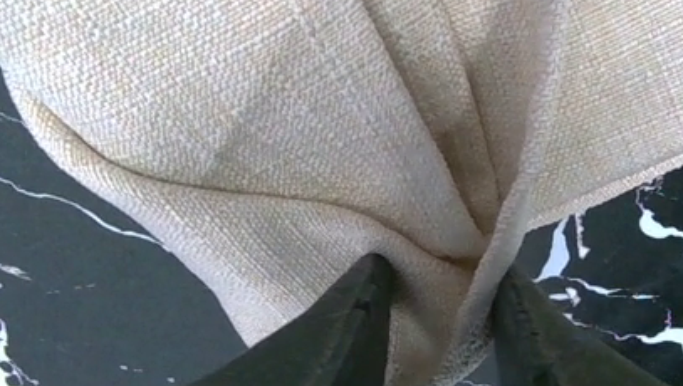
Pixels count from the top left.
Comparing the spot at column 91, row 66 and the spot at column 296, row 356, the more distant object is the spot at column 91, row 66.
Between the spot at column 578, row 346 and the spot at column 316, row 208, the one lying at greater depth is the spot at column 316, row 208.
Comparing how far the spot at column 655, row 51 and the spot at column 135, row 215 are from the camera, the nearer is the spot at column 655, row 51.
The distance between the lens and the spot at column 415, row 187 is 0.136 meters.
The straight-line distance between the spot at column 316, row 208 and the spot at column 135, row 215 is 0.036 meters.
